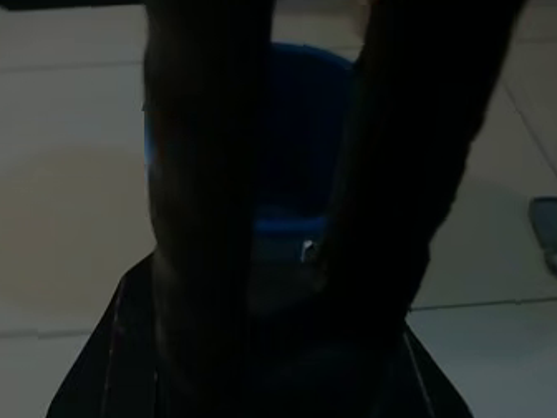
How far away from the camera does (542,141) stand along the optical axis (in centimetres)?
118.6

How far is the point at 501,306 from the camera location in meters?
0.970

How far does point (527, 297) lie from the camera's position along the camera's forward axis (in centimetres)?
98.2

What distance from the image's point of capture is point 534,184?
1120 mm

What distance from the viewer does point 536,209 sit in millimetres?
1073

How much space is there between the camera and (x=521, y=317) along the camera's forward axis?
3.155 ft
